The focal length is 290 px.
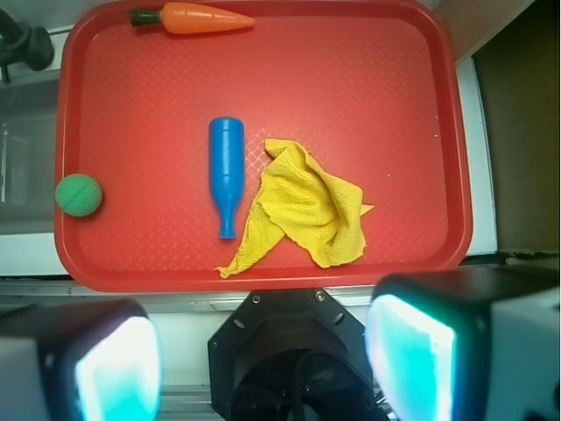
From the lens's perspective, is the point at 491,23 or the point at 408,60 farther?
the point at 408,60

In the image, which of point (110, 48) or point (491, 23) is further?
point (110, 48)

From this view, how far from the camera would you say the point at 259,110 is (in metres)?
0.288

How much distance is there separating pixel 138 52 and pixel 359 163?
256mm

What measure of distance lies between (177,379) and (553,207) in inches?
15.19

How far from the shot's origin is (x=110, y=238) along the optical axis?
10.93 inches

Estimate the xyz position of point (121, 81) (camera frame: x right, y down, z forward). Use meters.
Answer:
(-0.149, -0.137, 0.288)

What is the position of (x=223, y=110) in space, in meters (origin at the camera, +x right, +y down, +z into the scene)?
(-0.043, -0.105, 0.287)

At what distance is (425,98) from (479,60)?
88 millimetres

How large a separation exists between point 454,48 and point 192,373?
42.7 cm

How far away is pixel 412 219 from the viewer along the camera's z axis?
28.5cm

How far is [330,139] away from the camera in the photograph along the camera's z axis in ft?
0.943

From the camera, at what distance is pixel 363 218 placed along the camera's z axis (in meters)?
0.283

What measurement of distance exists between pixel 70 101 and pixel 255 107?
0.187 metres

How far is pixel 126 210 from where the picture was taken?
27.9cm

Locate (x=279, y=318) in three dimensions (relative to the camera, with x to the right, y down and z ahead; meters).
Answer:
(0.011, 0.092, 0.256)

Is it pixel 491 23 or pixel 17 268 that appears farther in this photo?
pixel 17 268

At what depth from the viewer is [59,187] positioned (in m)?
0.254

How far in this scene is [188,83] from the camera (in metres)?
0.288

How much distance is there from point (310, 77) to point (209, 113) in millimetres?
110

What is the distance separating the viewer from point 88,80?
0.287m
